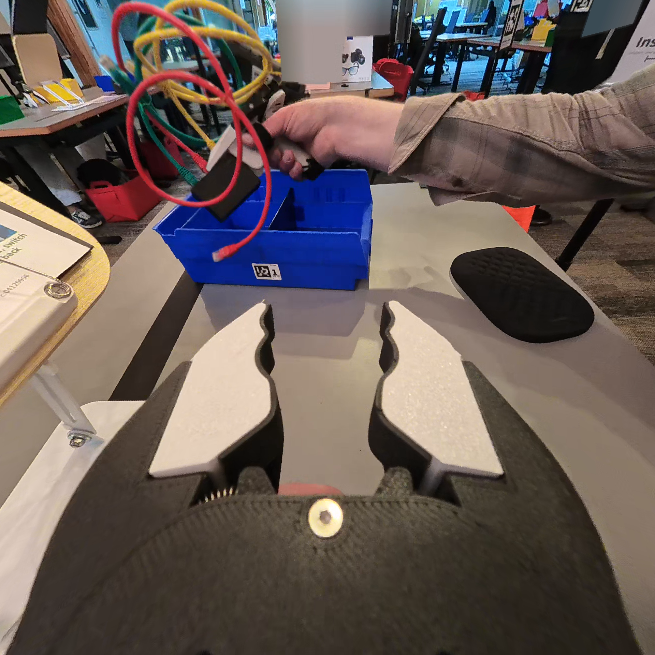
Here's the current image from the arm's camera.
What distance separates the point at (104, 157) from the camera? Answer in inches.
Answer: That's 101.9 in.
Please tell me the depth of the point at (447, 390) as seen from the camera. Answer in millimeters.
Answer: Roughly 79 mm from the viewpoint.
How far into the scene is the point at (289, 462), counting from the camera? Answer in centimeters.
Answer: The camera is 26.1 cm from the point at (289, 462).
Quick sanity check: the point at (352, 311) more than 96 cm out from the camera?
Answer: No
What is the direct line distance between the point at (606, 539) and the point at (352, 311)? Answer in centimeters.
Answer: About 31.4 cm, straight-line.
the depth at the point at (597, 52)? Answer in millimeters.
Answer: I'd say 1568 mm.
